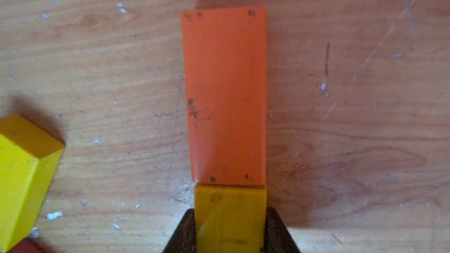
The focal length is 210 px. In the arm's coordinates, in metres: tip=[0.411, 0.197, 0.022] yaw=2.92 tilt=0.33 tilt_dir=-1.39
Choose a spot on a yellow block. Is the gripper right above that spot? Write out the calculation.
Yellow block: at (230, 241)
Spot straight below the gripper: (232, 219)
Offset right in the image ≈ 0.001 m
Offset up in the image ≈ 0.001 m
Image right, in the arm's axes = (cos(yaw), sin(yaw)) = (cos(2.92), sin(2.92)) = (-0.976, 0.220)
Image up, in the arm's axes = (-sin(yaw), cos(yaw)) = (-0.220, -0.976)
Move = offset right · image right + offset up · image up = 0.001 · (-0.976, 0.220) + 0.001 · (-0.220, -0.976) = (-0.001, -0.001) m
New position = tip + move = (0.411, 0.197) + (-0.001, -0.001) = (0.410, 0.196) m
Length of the move = √((-0.001)² + (-0.001)²) = 0.001 m
Lined up (within 0.02 m)? 0.001 < 0.02, so yes
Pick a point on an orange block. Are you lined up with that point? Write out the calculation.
Orange block: at (225, 94)
Spot straight below the gripper: (232, 219)
Offset right in the image ≈ -0.002 m
Offset up in the image ≈ 0.056 m
Image right, in the arm's axes = (cos(yaw), sin(yaw)) = (cos(2.92), sin(2.92)) = (-0.976, 0.220)
Image up, in the arm's axes = (-sin(yaw), cos(yaw)) = (-0.220, -0.976)
Move = offset right · image right + offset up · image up = -0.002 · (-0.976, 0.220) + 0.056 · (-0.220, -0.976) = (-0.010, -0.055) m
New position = tip + move = (0.411, 0.197) + (-0.010, -0.055) = (0.401, 0.142) m
Length of the move = √((-0.010)² + (-0.055)²) = 0.056 m
Lined up (within 0.02 m)? 0.056 ≥ 0.02, so no
